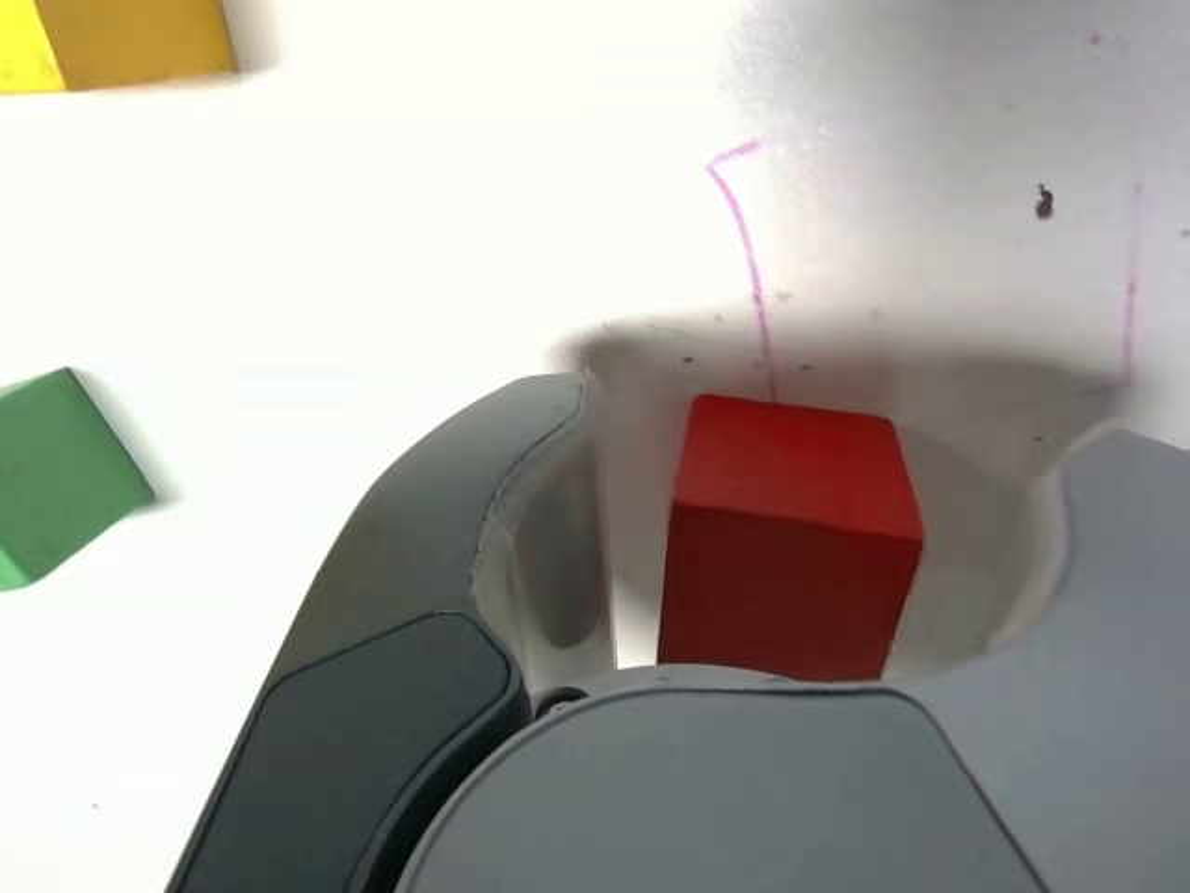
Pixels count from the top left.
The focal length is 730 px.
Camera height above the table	13 cm.
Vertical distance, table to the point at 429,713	10 cm.
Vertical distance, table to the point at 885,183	0 cm.
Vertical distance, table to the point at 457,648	9 cm.
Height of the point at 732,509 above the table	4 cm.
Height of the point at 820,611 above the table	4 cm.
